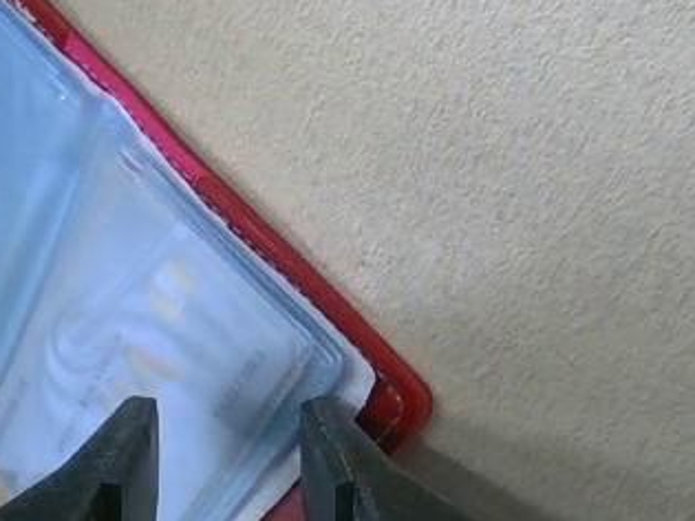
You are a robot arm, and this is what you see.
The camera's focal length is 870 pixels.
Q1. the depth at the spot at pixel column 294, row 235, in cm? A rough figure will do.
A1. 15 centimetres or so.

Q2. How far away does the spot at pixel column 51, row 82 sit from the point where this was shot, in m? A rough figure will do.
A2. The camera is 0.17 metres from the spot at pixel column 51, row 82.

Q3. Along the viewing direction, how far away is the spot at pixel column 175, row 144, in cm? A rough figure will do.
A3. It's about 16 centimetres away.

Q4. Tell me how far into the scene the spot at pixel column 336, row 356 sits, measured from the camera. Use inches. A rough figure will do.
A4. I'd say 6 inches.

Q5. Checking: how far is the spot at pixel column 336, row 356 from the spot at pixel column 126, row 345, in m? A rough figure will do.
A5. ~0.05 metres

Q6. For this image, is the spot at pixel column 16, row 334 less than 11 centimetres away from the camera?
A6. no

